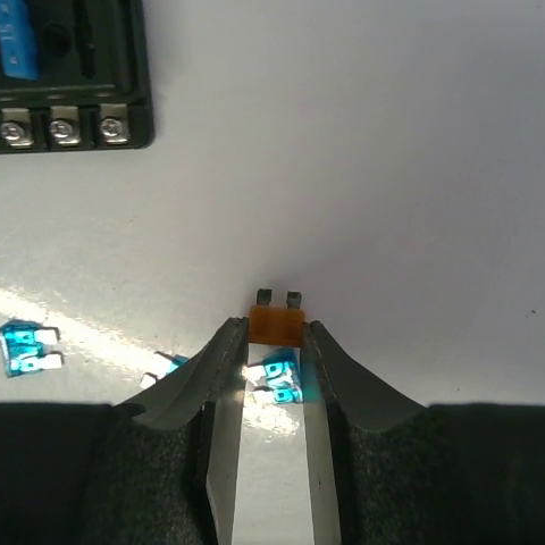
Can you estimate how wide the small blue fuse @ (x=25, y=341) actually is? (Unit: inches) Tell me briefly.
To fit around the small blue fuse @ (x=25, y=341), the fingers should spread 0.8 inches.

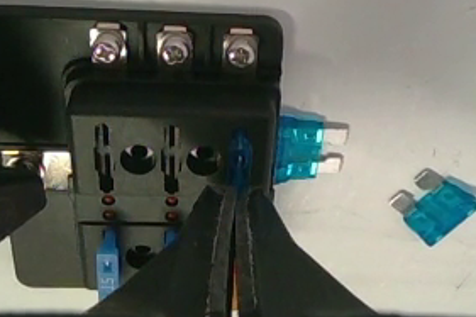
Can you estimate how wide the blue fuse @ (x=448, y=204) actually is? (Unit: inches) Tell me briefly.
To fit around the blue fuse @ (x=448, y=204), the fingers should spread 0.7 inches.

